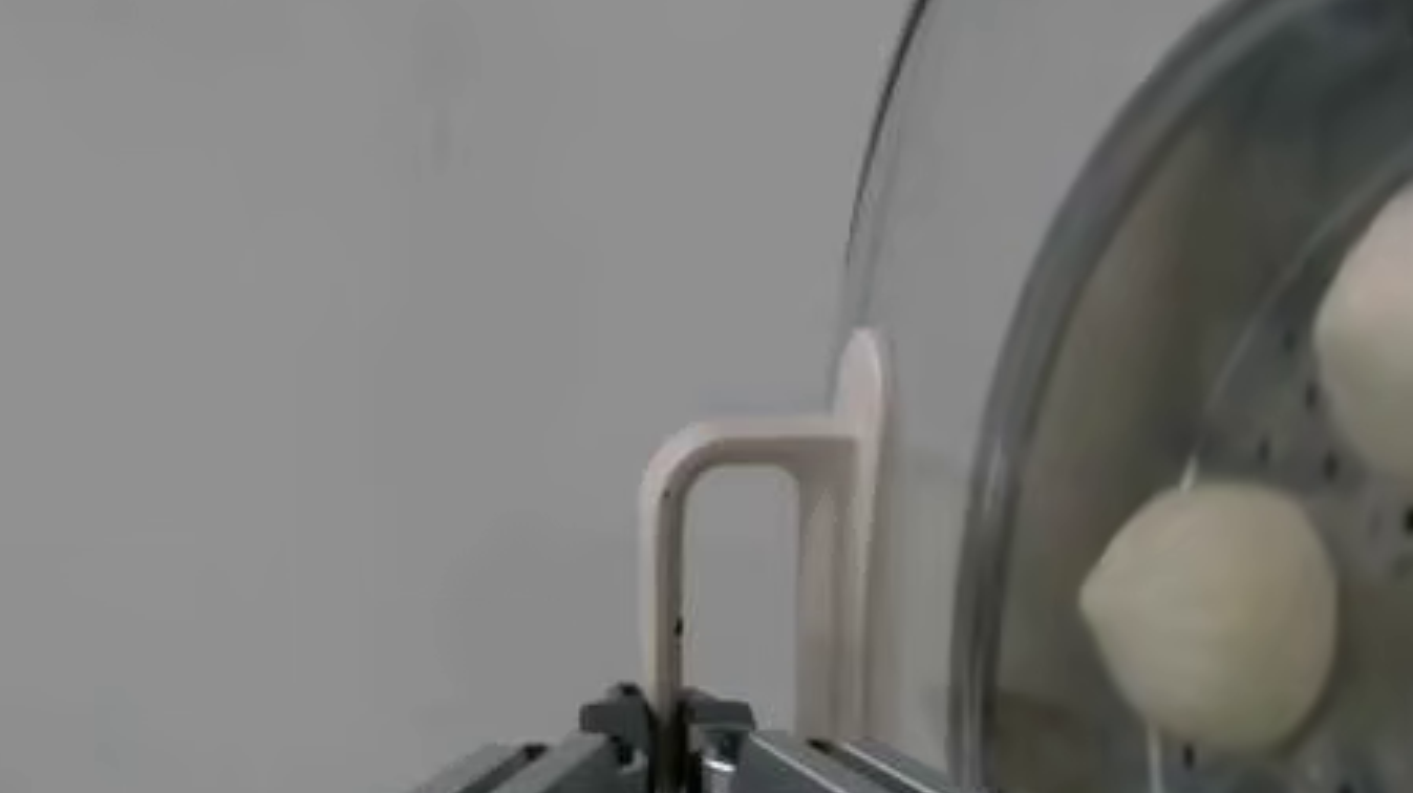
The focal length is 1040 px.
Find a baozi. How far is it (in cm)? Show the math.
Position in the image: (1213, 602)
Endpoints: (1208, 483), (1208, 750)
Apparent span = 750 - 483 = 267 px
Real span ≈ 7.6 cm
Distance from the camera = focal length · real span / apparent span = 1040 · 7.6 / 267 = 29.6 cm
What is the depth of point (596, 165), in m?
0.492
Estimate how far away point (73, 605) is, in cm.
52.9
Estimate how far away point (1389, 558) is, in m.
0.258
